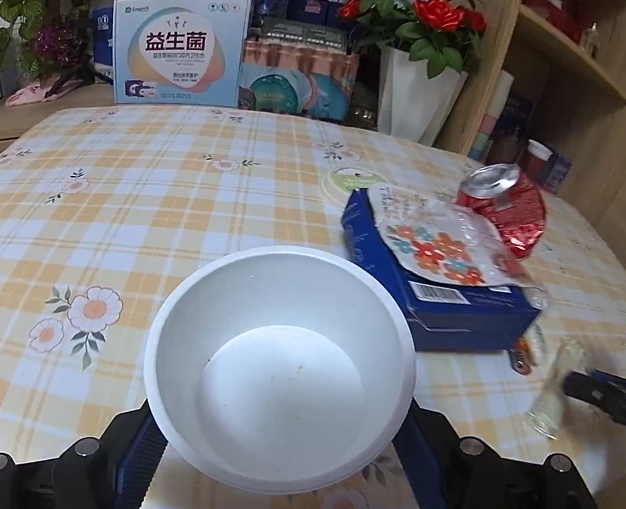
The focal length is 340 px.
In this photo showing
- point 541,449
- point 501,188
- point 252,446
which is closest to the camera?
point 252,446

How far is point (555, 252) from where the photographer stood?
42.6 cm

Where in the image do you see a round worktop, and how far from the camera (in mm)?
[148, 232], 256 mm

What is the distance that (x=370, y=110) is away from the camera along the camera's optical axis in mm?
764

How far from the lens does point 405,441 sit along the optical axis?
3.40 inches

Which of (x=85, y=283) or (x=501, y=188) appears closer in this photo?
(x=85, y=283)

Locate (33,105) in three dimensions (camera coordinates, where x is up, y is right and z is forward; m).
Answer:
(0.405, -0.676, 0.573)

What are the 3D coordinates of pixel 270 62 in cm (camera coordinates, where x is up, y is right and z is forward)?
(33.0, -6.4, 51.0)

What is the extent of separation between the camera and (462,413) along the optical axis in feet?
0.636

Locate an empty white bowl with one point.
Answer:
[280, 364]

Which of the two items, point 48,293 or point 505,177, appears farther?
point 505,177

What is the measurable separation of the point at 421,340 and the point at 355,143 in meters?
0.381

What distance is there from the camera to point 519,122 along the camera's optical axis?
0.832 m

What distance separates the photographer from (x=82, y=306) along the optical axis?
0.187 meters

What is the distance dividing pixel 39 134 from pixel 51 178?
0.185 meters

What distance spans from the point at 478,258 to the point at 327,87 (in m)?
0.425

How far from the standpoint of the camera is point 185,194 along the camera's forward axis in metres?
0.308

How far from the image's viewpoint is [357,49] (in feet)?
1.980

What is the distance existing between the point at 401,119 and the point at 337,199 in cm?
37.1
